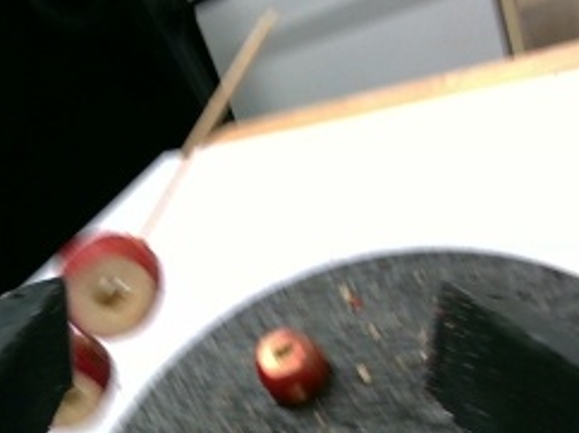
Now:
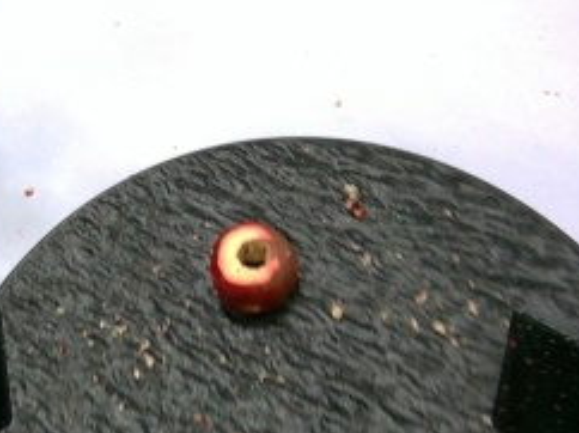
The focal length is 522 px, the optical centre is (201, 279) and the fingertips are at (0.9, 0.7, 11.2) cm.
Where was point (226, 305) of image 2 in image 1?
[278, 399]
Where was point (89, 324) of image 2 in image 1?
out of view
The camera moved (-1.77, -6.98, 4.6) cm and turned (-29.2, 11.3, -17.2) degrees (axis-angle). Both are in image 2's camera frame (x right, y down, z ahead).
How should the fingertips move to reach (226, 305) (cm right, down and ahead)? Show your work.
Same point in image 1: (278, 399)
Lens distortion: small
With the camera's turn undone = (278, 399) rotated by (29.2, -11.3, 17.2) degrees = (176, 132)
Disparity in y = 132 − 305 = -173 px
Pixels from centre = 132 − 279 = -147 px
Depth = (focal length × move down − pixels from centre × move ahead) ÷ disparity = (522 × (-6.98) − (-147) × 4.6) ÷ (-173) = (-3643.56 − (-676.2)) ÷ (-173) = -2967.36 ÷ (-173) = 17.2 cm
Right of the camera = (x − centre x) × depth ÷ focal length = (226 − 201) × 17.2 ÷ 522 = 0.8 cm
Down from the camera = (y − centre y) × depth ÷ focal length = (305 − 279) × 17.2 ÷ 522 = 0.9 cm
Offset = (right, down, depth) − fingertips = (0.8, 0.9, 17.2) − (0.9, 0.7, 11.2) = (-0.1, 0.2, 6.0) cm
Between the fingers? no
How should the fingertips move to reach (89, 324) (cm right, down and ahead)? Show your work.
Same point in image 1: out of view, so can't triangulate
Depth ≈ 18.1 cm
Right of the camera = (x − centre x) × depth ÷ focal length = (89 − 201) × 18.1 ÷ 522 = -3.9 cm
Down from the camera = (y − centre y) × depth ÷ focal length = (324 − 279) × 18.1 ÷ 522 = 1.6 cm
Offset = (right, down, depth) − fingertips = (-3.9, 1.6, 18.1) − (0.9, 0.7, 11.2) = (-4.8, 0.9, 6.9) cm
Between the fingers? no
